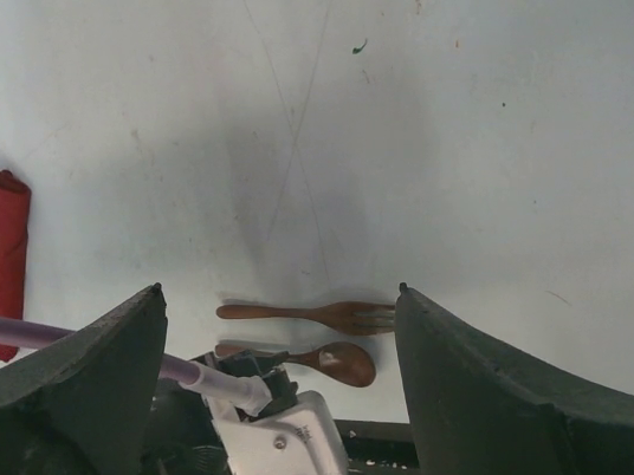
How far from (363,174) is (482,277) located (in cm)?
9.8

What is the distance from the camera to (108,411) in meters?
0.096

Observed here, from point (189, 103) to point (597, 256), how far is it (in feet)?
1.030

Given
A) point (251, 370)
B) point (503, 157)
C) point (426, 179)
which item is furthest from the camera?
point (426, 179)

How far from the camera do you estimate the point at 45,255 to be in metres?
0.592

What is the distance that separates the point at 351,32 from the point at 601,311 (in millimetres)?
219

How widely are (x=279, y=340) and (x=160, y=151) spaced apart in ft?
0.648

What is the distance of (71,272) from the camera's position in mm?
567

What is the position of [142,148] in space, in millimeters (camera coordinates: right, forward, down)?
(-161, 460, -82)

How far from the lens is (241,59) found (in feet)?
1.242

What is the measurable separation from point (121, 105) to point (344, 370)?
12.40 inches

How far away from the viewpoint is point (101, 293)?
0.539m

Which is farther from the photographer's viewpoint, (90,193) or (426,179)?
(90,193)

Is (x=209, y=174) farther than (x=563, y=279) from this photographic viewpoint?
Yes

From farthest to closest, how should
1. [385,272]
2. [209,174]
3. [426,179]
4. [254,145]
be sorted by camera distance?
[209,174]
[254,145]
[385,272]
[426,179]

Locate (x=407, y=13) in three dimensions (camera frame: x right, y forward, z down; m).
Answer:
(0.053, 0.305, -0.133)

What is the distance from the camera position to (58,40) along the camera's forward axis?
50.3 cm

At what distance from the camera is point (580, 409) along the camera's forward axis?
0.217 ft

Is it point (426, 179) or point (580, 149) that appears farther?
point (426, 179)

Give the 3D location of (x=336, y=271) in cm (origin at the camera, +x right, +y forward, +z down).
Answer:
(1.3, 36.6, 2.4)

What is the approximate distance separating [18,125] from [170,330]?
0.321 metres

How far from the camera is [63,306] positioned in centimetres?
58.9

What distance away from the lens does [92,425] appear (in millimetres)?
89
